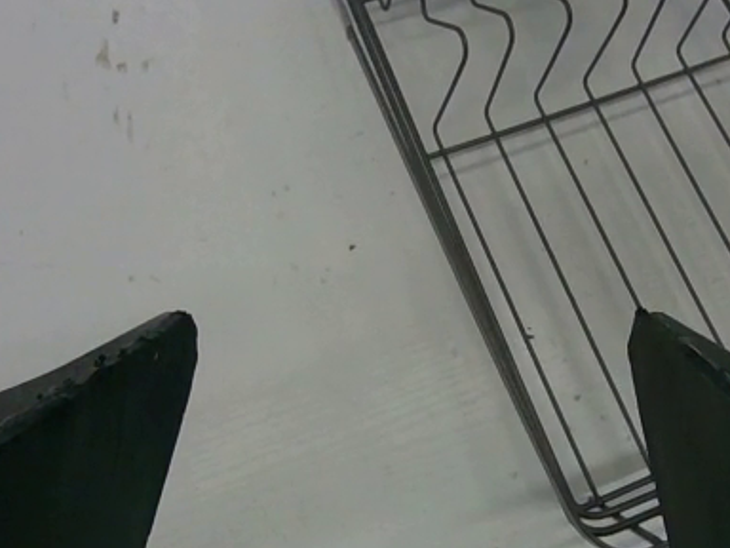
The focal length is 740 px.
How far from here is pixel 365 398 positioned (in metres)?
0.38

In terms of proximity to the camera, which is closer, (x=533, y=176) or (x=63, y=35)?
(x=533, y=176)

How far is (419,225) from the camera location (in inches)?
15.92

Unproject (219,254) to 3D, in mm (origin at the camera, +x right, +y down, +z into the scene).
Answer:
(-77, -11, 407)

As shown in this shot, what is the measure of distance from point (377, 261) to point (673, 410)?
28.5cm

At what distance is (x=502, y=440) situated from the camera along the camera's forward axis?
0.37 metres

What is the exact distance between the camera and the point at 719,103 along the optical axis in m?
0.41

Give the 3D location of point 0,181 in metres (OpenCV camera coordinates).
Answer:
(-0.200, -0.052, 0.429)

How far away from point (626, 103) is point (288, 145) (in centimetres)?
19.9

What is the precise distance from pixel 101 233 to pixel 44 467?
1.086 feet

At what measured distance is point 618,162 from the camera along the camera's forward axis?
40.9cm

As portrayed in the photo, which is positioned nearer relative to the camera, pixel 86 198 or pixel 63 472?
pixel 63 472

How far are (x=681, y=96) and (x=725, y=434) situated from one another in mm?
373

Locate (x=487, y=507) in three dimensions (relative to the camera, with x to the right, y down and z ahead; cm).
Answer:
(6.0, 11.2, 35.8)

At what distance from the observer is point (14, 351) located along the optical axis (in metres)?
0.40

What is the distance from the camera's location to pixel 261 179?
0.42m

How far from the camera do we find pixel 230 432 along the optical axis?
1.238 ft

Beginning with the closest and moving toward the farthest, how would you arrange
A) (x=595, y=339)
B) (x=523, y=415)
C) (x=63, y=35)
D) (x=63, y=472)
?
(x=63, y=472)
(x=523, y=415)
(x=595, y=339)
(x=63, y=35)

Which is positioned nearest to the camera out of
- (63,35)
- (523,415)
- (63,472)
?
(63,472)

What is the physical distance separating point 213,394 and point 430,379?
0.357 ft

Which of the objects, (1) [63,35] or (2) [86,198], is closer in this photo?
(2) [86,198]

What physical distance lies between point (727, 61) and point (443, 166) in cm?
18.8

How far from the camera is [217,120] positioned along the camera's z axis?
43.3cm
